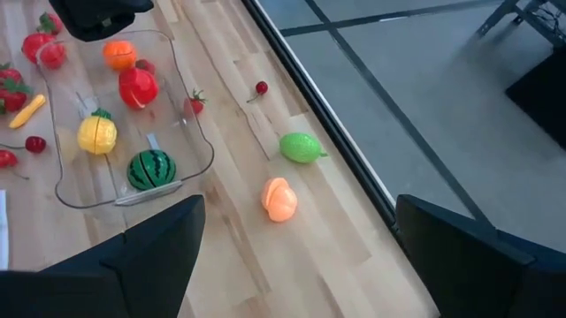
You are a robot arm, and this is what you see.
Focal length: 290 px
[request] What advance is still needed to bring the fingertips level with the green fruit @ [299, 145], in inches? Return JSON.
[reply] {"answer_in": 13.7}
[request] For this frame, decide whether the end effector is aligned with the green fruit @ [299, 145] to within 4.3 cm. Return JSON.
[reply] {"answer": false}
